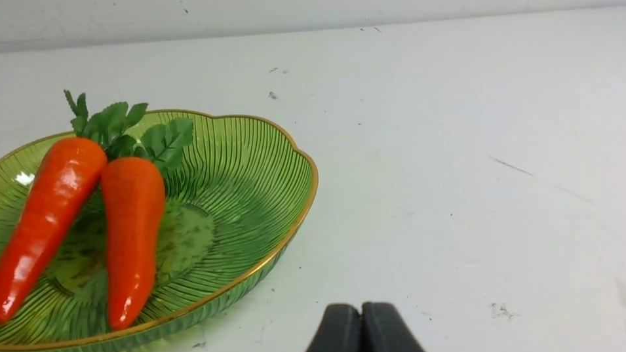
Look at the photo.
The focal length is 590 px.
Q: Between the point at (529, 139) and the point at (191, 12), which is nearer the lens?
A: the point at (529, 139)
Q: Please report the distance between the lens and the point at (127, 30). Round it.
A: approx. 0.77 m
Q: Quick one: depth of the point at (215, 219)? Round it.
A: approx. 0.43 m
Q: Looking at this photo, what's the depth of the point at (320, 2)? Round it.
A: approx. 0.77 m
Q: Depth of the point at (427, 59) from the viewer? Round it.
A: approx. 0.70 m
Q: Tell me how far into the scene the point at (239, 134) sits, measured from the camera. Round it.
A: approx. 0.48 m
